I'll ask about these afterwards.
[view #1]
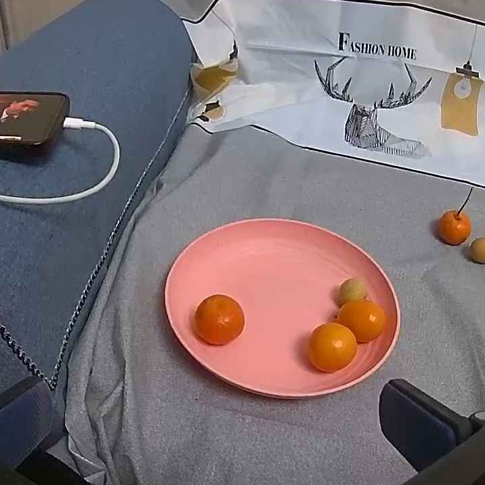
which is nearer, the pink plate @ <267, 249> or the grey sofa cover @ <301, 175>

The pink plate.

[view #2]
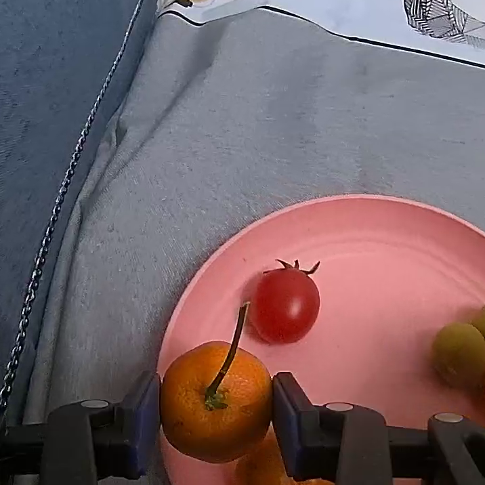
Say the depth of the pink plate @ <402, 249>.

Around 9.9 in.

